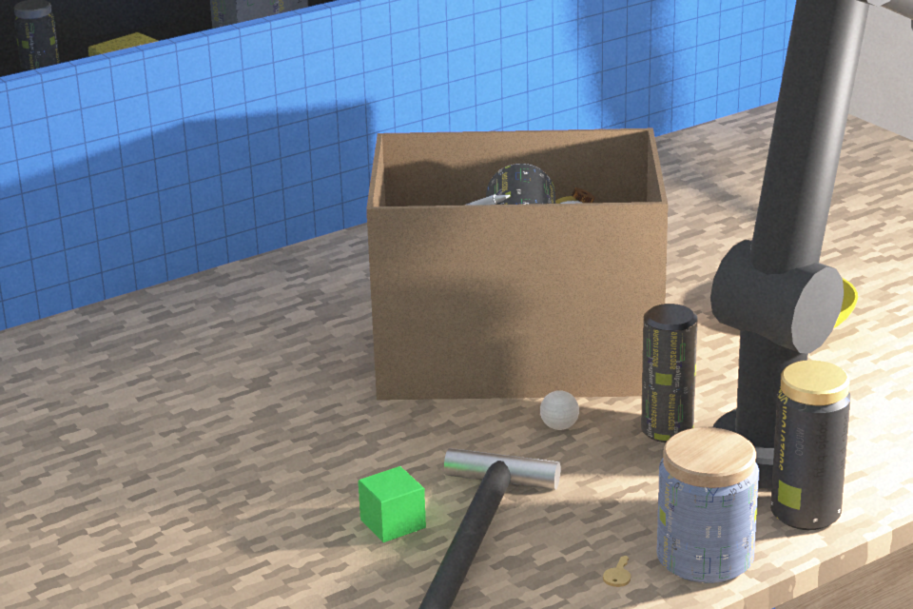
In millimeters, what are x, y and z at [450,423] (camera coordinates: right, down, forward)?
(-6, 122, 1935)

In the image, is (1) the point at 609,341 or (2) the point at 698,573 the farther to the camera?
(1) the point at 609,341

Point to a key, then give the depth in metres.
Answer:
[617,574], 1.689 metres

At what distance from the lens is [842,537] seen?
1.737m

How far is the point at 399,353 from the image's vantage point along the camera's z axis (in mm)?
1956

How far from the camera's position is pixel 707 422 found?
6.316 ft

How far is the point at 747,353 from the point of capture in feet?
5.847

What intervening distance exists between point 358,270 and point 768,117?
2.362 ft

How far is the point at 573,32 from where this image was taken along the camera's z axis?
2.450 m

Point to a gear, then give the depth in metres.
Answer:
[583,195], 2.031 metres

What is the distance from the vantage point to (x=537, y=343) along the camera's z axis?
1948 millimetres

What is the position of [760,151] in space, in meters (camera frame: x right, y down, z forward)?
(0.410, -0.206, 2.546)

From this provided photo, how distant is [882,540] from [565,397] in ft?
1.138

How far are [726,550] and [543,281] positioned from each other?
38.2 centimetres

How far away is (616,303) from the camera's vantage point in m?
1.925

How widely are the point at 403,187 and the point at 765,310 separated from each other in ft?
1.662

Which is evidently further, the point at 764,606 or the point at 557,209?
the point at 557,209

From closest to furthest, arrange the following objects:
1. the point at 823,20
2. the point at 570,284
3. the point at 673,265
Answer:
the point at 823,20 → the point at 570,284 → the point at 673,265

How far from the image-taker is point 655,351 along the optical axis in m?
1.845
